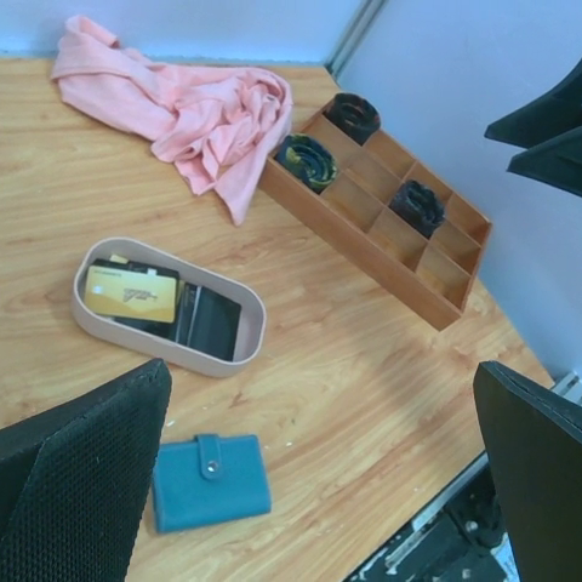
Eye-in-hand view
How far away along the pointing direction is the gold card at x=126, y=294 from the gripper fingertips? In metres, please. 0.251 meters.
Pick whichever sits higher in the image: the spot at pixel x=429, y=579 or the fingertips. The fingertips.
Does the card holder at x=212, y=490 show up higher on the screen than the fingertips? No.
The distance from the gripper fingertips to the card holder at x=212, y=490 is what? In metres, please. 0.367 meters.
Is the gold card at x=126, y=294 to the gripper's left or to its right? Left.
